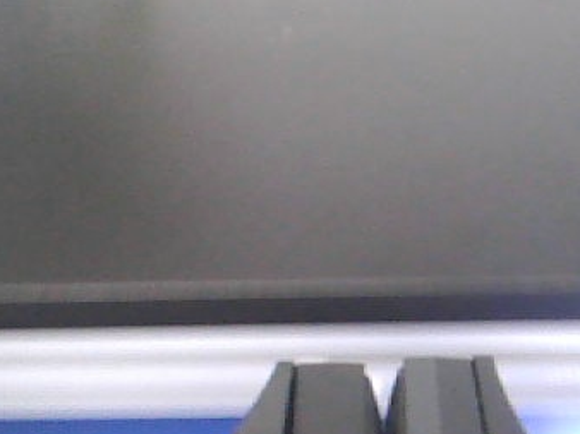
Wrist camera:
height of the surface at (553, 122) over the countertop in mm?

Its height is 0 mm.

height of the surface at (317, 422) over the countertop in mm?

Its height is 133 mm.

